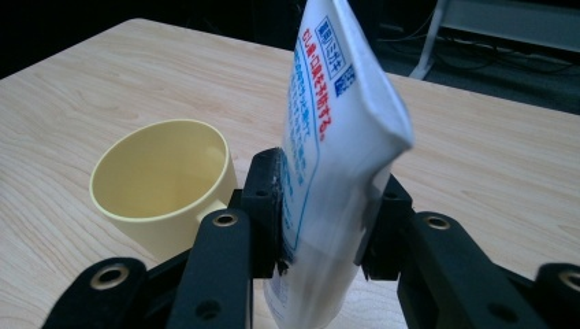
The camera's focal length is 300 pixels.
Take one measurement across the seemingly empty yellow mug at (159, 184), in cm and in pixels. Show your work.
Actual size ≈ 8.7 cm
Edges: (120, 231), (210, 126)
Size in the image = √((210 − 120)² + (231 − 126)²) = 138 px
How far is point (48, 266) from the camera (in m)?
0.252
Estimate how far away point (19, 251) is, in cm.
26.4
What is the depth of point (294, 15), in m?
1.490
